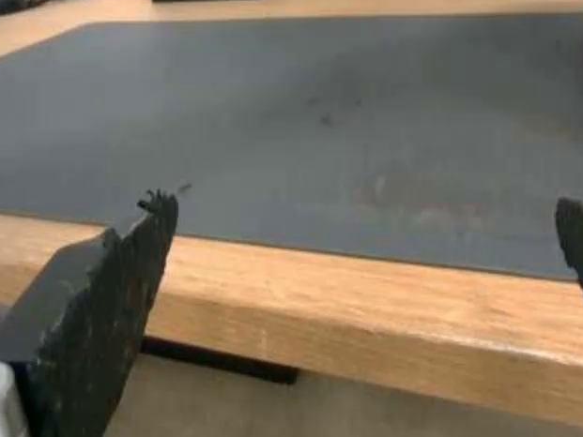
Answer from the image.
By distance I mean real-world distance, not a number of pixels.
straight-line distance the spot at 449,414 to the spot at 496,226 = 96.8 cm
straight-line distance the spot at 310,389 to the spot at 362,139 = 96.8 cm
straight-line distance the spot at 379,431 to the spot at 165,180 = 91.5 cm
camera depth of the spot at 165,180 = 28.7 cm
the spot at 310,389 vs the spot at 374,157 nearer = The spot at 374,157
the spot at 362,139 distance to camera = 29.4 cm
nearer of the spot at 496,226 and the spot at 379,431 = The spot at 496,226
